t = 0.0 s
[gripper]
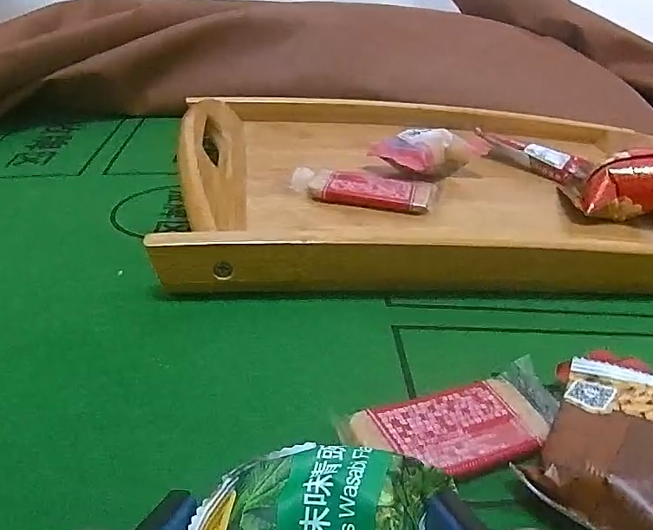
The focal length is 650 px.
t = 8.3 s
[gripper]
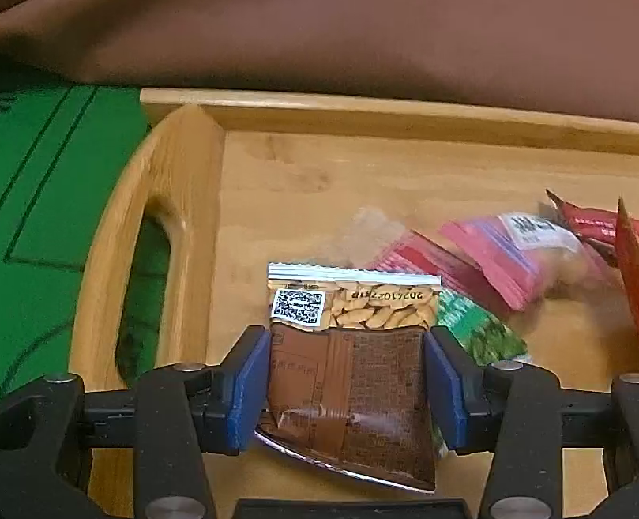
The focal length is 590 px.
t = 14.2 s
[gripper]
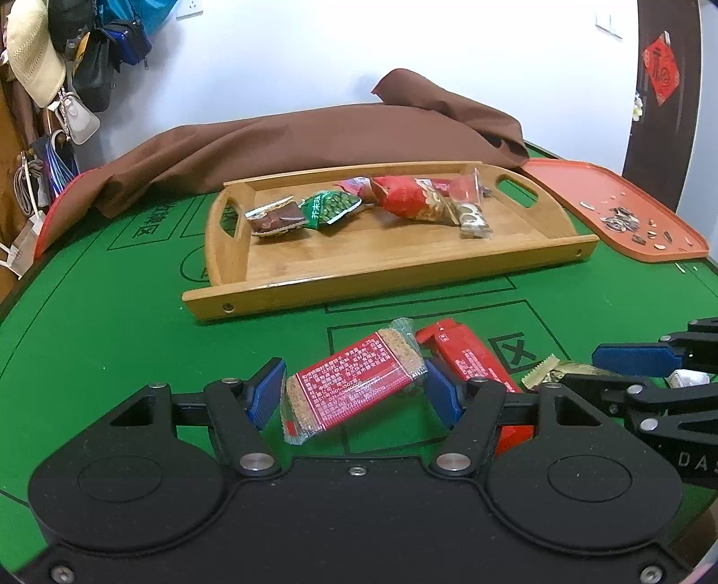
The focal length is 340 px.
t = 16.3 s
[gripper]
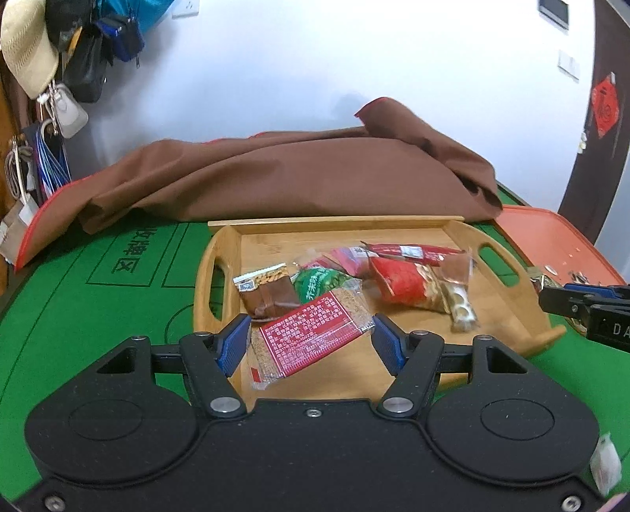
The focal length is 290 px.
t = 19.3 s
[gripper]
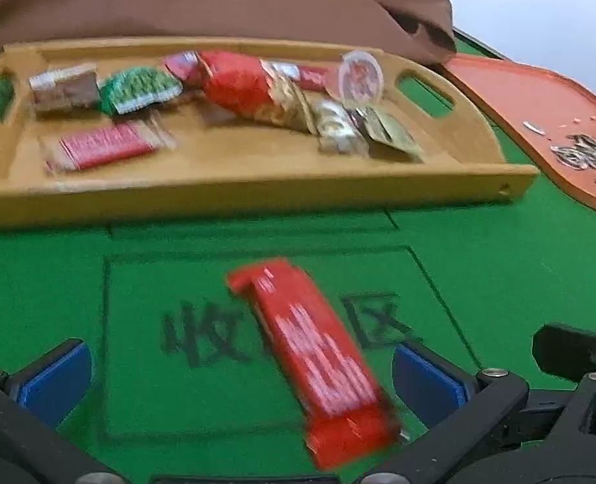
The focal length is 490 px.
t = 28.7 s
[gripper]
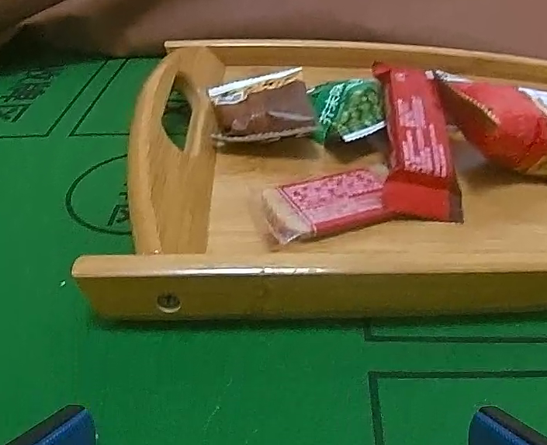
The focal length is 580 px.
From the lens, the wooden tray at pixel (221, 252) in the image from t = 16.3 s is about 300mm away.
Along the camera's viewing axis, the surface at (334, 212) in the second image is 247mm out.
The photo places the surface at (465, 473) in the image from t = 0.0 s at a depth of 182mm.
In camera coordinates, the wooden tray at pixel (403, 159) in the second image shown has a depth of 277mm.
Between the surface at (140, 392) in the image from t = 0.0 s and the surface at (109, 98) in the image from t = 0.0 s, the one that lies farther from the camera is the surface at (109, 98) in the image from t = 0.0 s.
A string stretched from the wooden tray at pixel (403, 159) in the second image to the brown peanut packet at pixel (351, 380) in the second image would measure 154mm.
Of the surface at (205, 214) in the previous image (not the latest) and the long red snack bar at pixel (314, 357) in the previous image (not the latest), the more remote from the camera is the surface at (205, 214) in the previous image (not the latest).
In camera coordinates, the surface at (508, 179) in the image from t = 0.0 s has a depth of 403mm.
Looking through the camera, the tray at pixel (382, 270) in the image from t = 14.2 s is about 235mm away.
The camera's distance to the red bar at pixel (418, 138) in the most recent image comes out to 253mm.
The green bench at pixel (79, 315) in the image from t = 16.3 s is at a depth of 239mm.
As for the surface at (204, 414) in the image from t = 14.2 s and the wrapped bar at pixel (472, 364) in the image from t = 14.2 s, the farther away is the wrapped bar at pixel (472, 364) in the image from t = 14.2 s.
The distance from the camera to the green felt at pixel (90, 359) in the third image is 195mm.
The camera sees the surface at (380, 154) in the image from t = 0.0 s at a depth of 380mm.
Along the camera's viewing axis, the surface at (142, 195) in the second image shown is 201mm out.
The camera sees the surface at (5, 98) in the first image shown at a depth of 474mm.
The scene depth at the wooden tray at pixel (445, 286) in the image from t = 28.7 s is 194mm.
